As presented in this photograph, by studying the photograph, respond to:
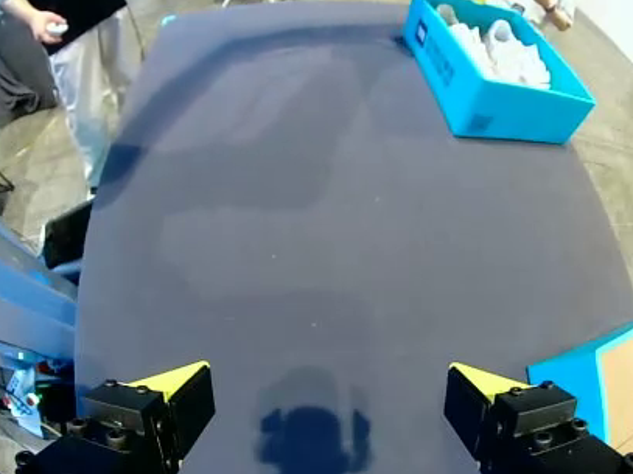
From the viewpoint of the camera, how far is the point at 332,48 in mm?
651

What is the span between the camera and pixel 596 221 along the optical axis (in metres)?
0.47

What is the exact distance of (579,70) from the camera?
2.15 m

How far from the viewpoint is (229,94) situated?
0.58 m

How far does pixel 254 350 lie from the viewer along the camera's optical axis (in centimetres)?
38.2

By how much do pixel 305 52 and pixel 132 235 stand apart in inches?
20.36

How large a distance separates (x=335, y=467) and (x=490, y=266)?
349mm

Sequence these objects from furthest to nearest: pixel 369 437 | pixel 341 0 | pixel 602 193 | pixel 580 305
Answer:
pixel 602 193, pixel 341 0, pixel 580 305, pixel 369 437

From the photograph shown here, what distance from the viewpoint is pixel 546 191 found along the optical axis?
497 mm

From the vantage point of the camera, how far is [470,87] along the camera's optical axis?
457 mm

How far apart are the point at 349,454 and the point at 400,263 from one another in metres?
0.26

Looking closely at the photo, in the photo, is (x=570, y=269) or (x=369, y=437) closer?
(x=369, y=437)

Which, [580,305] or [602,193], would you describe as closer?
[580,305]

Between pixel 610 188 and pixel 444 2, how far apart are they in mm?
1934

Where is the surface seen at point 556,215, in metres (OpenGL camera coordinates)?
(0.430, 0.044, -0.476)

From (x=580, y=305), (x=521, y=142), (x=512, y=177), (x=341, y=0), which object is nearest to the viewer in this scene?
(x=580, y=305)

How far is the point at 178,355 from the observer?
374 millimetres

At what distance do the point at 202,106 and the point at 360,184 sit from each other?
1.111 feet

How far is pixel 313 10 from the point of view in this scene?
29.46 inches

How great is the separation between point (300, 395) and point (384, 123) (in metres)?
0.46

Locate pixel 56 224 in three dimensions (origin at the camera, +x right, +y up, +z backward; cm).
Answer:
(-93.7, 5.6, -90.7)

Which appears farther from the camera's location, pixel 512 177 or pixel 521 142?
pixel 521 142

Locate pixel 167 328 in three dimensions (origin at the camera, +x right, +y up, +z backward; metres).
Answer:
(-0.198, -0.119, -0.389)
